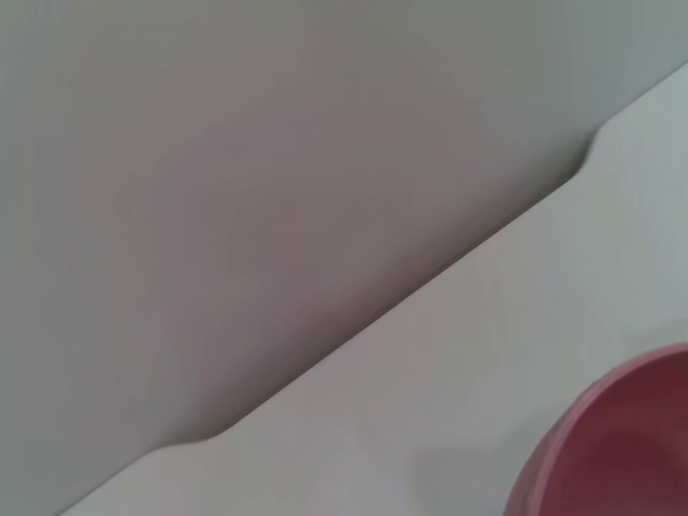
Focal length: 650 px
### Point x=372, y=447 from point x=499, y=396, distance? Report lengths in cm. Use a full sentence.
The vector from point x=372, y=447 to point x=499, y=396 has a length of 8.1cm.

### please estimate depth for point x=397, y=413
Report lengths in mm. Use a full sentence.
The distance from the camera to point x=397, y=413 is 401mm.

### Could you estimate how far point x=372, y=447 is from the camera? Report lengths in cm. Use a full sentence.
From where the picture was taken, point x=372, y=447 is about 39.2cm away.

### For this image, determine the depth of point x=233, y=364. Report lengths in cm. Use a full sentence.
The range from the camera to point x=233, y=364 is 43.5cm.

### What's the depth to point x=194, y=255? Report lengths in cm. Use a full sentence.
The estimated depth of point x=194, y=255 from the camera is 36.2cm.

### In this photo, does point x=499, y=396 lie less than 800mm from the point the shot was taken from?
Yep

